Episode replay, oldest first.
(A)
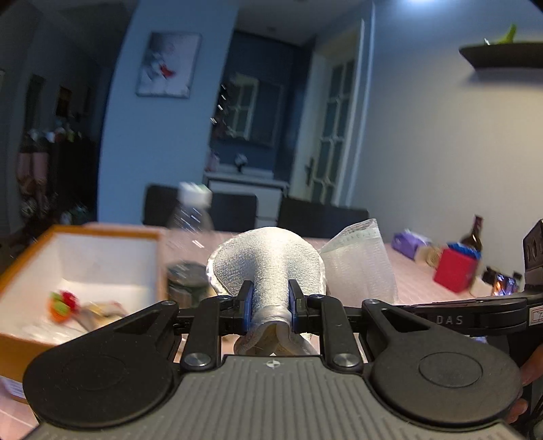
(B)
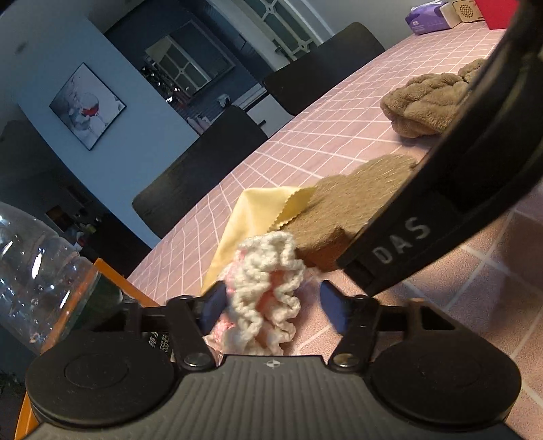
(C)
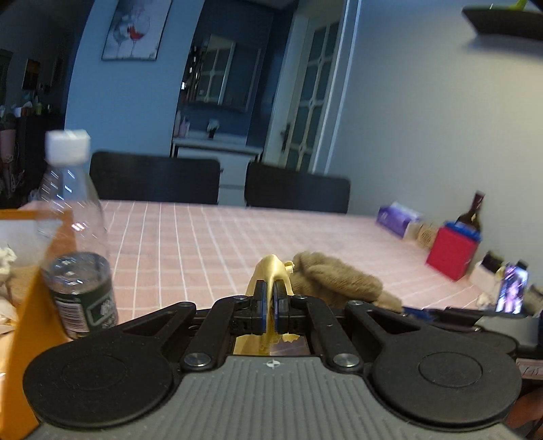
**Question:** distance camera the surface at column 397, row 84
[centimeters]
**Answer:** 88.6

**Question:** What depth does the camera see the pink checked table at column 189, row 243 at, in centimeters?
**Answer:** 48.9

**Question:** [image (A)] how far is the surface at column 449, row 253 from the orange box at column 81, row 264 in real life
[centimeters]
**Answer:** 95.6

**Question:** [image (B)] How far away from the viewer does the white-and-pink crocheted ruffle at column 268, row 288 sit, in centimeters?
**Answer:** 13.9

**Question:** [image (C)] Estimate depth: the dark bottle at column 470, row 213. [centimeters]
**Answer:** 59.5

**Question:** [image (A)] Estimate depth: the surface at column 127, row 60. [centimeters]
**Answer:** 146.2

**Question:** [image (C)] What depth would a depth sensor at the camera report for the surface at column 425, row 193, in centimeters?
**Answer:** 82.1

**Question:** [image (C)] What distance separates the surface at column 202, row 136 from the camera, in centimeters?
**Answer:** 232.8

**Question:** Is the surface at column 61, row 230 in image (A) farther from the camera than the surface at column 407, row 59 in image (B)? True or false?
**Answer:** False.

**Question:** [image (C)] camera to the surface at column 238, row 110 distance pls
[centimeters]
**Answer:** 233.0

